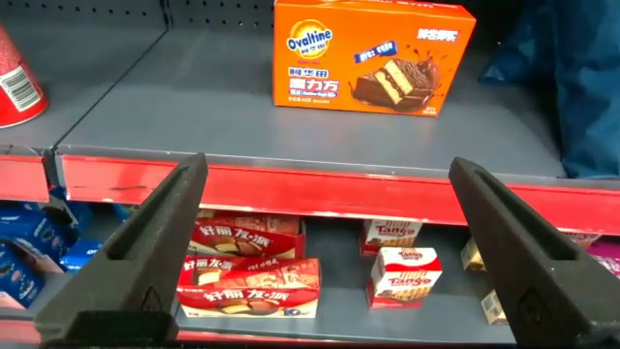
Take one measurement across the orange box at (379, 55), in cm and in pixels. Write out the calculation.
Real size ~ 16.7 cm
Edges: (274, 48), (459, 61)
Size in pixels = sqrt((459 - 274)**2 + (61 - 48)**2) = 185 px
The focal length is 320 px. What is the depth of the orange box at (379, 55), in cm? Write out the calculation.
Depth = focal length * real size / size in pixels = 320 * 16.7 / 185 = 28.9 cm
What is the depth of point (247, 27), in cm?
44.6
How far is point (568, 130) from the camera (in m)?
0.29
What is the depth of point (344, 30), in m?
0.26
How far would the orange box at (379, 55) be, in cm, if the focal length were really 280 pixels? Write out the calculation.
Depth = focal length * real size / size in pixels = 280 * 16.7 / 185 = 25.3 cm
